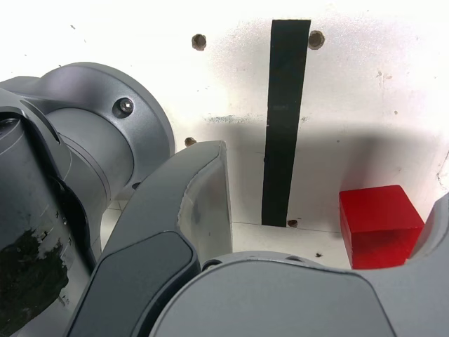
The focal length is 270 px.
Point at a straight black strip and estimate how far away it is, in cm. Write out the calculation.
Pixel: (284, 119)
Opposite edges: (267, 120), (298, 123)
Size in pixels = sqrt((298 - 267)**2 + (123 - 120)**2) = 31 px
Physical size ~ 2.0 cm
Depth = focal length * physical size / size in pixels = 270 * 2.0 / 31 = 17.4 cm
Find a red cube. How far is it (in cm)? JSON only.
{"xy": [379, 225], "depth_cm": 16.4}
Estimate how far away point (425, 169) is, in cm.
17.6
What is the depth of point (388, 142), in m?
0.170
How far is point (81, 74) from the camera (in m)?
0.165
